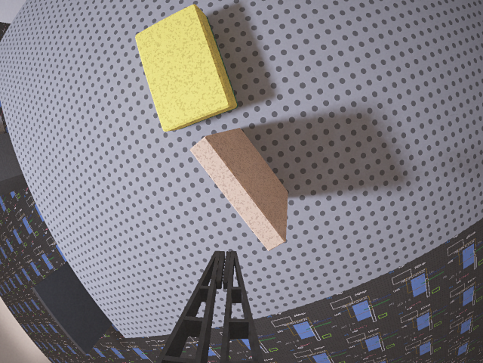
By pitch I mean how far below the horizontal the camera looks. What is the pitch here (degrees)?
72

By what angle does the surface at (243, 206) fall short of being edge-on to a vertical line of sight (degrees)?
90

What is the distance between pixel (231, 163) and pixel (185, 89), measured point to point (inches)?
4.0

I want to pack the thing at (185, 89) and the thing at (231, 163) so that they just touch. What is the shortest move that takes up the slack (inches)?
0.8

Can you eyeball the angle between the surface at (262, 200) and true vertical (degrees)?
0

